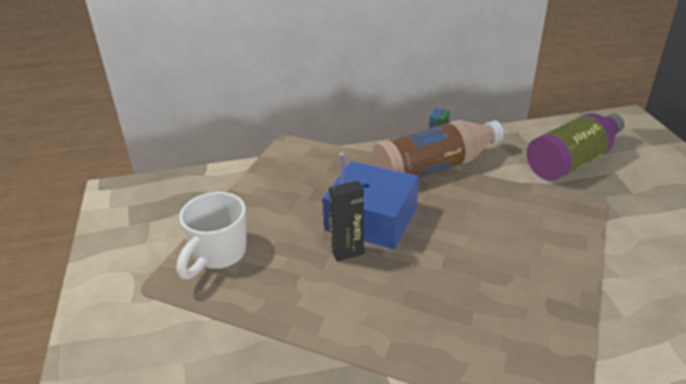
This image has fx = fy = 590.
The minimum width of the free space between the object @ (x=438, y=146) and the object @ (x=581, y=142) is 41 millimeters.
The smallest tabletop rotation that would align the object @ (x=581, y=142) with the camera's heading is 56 degrees.
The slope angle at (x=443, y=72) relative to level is 90 degrees.
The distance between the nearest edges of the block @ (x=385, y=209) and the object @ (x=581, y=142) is 176 millimeters.
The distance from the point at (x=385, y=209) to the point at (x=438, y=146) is 147 millimeters.
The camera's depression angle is 38 degrees.
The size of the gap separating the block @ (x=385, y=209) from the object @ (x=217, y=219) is 89 millimeters.
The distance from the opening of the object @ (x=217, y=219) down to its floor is 55 millimeters.
